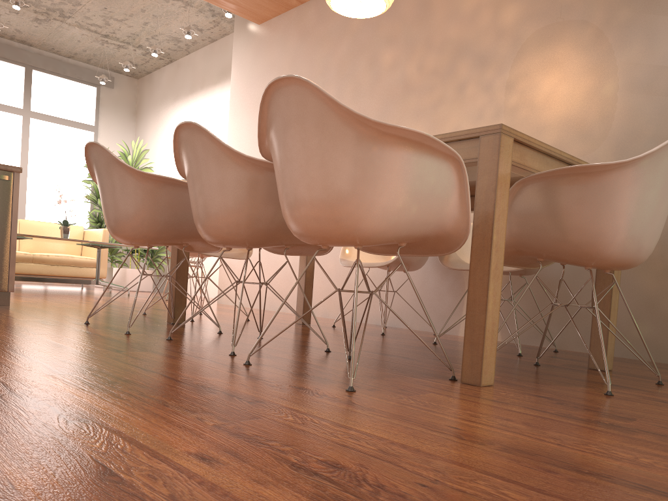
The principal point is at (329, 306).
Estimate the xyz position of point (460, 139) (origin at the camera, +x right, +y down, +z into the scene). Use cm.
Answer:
(43, -54, 188)

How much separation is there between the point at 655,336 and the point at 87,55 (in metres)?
8.53

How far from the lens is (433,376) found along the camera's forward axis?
6.40 ft

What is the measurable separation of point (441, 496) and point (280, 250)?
1.98 meters

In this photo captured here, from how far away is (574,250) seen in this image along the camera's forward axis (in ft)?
6.37

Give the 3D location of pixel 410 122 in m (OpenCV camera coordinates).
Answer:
(0.60, -1.35, 4.24)

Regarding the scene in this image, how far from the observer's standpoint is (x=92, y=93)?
8.91 m

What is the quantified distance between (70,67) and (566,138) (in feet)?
25.8

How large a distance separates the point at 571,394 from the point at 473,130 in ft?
2.88

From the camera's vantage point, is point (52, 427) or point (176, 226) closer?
point (52, 427)

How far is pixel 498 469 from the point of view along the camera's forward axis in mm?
950

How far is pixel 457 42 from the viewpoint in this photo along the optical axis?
13.0ft

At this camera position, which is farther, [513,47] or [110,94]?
[110,94]

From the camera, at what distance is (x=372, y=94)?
4530mm

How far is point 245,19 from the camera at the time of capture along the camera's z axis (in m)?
5.86

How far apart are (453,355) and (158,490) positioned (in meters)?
2.03

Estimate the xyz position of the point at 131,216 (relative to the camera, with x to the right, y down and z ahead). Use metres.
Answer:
(-0.91, -0.41, 2.64)

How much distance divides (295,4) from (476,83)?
2265 mm

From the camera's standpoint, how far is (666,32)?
3.00 metres

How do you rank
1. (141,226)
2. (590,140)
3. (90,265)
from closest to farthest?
(141,226), (590,140), (90,265)

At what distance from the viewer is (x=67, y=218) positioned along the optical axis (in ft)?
28.9

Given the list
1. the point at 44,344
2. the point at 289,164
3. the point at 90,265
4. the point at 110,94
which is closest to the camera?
the point at 289,164

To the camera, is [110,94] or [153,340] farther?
[110,94]
